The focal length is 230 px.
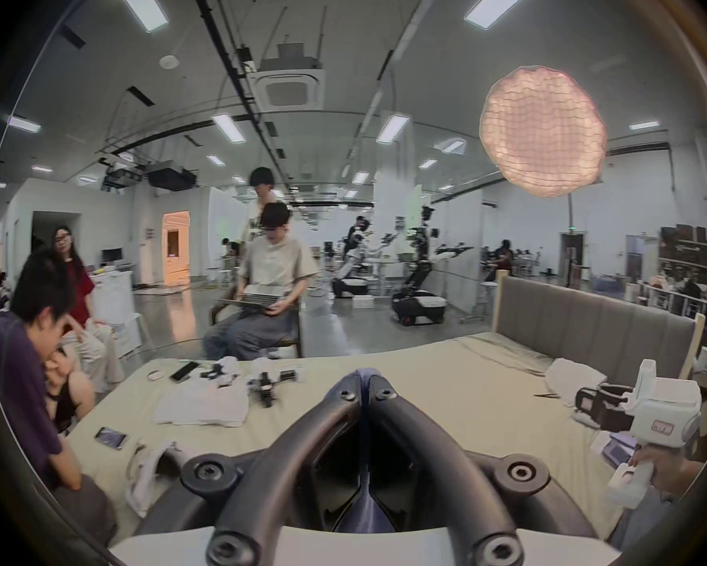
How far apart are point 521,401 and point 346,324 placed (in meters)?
2.443

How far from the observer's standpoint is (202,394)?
60.3 centimetres

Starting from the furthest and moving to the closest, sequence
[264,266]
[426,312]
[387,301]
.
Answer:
[387,301]
[426,312]
[264,266]

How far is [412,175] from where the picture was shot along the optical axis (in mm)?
5772

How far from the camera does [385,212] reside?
596.3cm

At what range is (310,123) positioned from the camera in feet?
17.655

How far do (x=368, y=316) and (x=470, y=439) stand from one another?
2.716m

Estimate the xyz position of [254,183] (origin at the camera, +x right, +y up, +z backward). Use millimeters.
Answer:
(-794, 787, -1589)

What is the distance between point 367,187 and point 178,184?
20.171 ft

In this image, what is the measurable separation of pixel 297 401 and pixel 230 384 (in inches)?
10.28

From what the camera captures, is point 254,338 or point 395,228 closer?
point 254,338

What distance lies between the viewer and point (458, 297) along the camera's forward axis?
3.244 m

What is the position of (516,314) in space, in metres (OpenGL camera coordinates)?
(0.900, -0.178, -1.030)

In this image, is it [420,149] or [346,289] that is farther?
[420,149]

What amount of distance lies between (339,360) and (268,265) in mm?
812

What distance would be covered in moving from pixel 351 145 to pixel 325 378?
7.217 m

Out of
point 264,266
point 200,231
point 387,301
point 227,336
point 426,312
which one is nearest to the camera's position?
point 227,336

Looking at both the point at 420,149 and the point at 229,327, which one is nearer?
the point at 229,327

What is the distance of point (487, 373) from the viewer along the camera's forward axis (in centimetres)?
79.5

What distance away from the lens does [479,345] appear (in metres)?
1.057

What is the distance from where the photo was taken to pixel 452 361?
3.095ft

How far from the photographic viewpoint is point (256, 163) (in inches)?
247.79

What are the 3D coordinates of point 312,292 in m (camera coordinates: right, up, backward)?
(-0.895, -0.201, -4.898)
